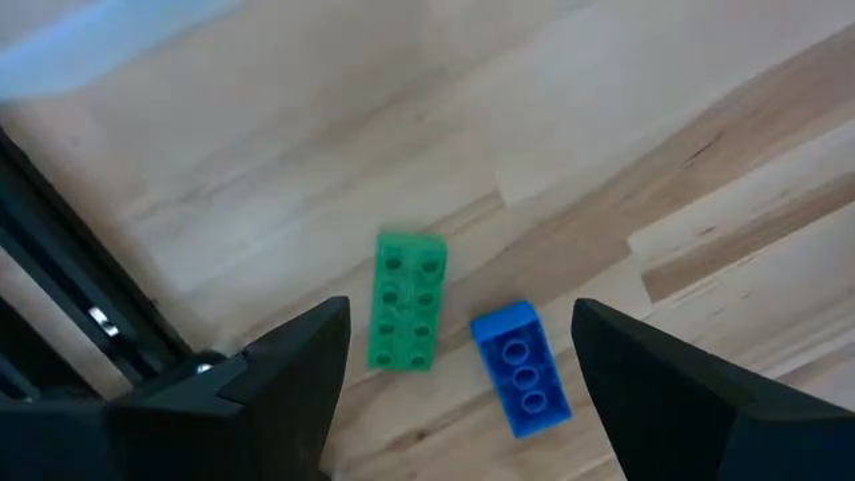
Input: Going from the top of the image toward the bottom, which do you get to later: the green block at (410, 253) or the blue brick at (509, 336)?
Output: the blue brick
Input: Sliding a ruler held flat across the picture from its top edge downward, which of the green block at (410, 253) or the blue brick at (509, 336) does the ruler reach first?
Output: the green block
